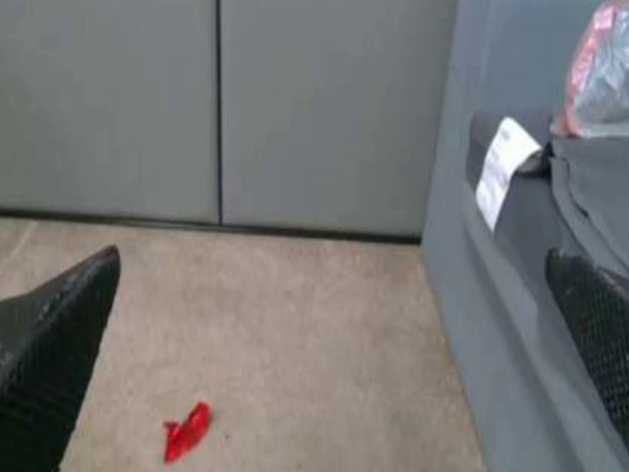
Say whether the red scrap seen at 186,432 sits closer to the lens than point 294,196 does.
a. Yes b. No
a
